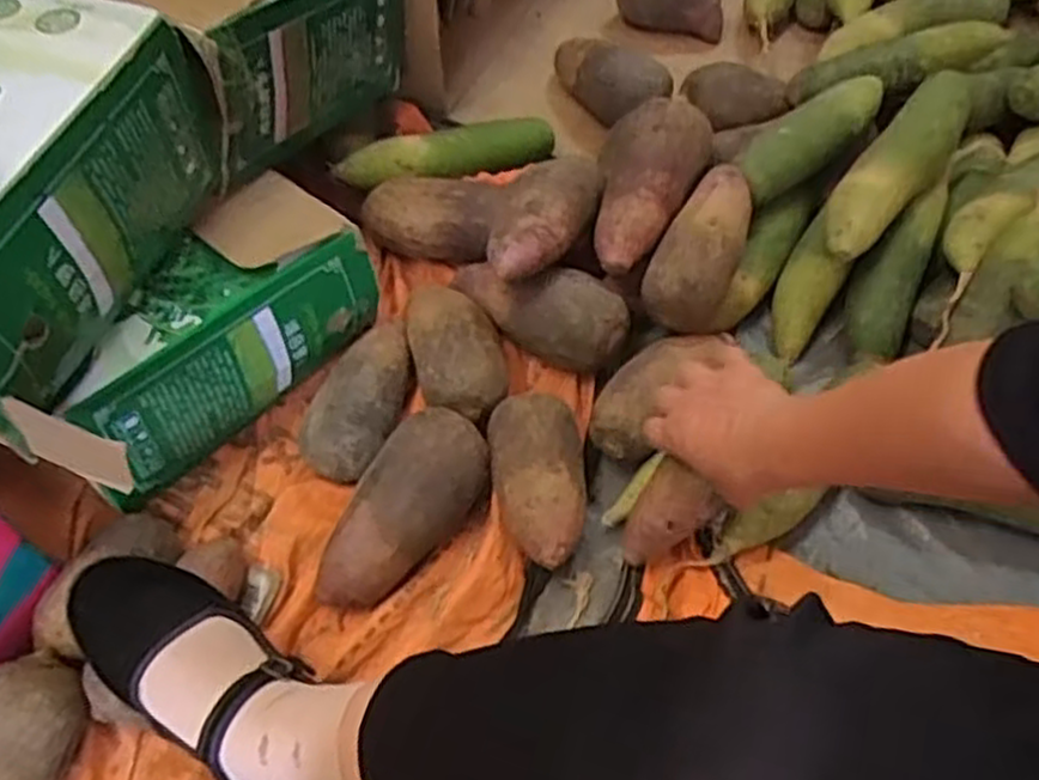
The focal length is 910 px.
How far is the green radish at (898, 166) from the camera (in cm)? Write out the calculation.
Opposite edges: (970, 78), (827, 249)
True size ~ 19.3 cm
Size in pixels = sqrt((970 - 827)**2 + (249 - 78)**2) = 223 px
Depth = focal length * true size / size in pixels = 910 * 19.3 / 223 = 78.8 cm
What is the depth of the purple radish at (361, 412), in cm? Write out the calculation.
Opposite edges: (402, 324), (317, 474)
True size ~ 14.0 cm
Size in pixels = sqrt((402 - 317)**2 + (474 - 324)**2) = 172 px
Depth = focal length * true size / size in pixels = 910 * 14.0 / 172 = 74.1 cm
